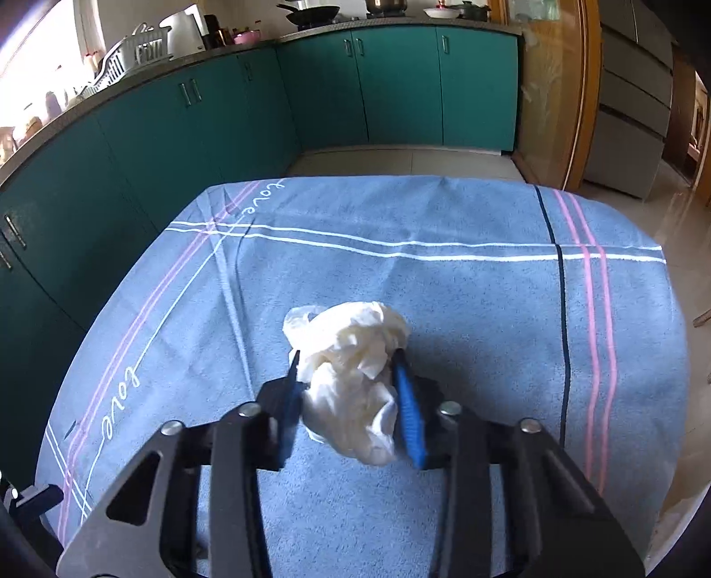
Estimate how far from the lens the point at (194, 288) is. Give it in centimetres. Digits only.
20.6

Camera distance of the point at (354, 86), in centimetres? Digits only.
115.5

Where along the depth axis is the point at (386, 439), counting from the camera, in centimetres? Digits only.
8.8

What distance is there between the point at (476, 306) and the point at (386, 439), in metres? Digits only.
0.100

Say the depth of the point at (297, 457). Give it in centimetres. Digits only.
11.5

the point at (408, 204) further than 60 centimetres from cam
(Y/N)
N.

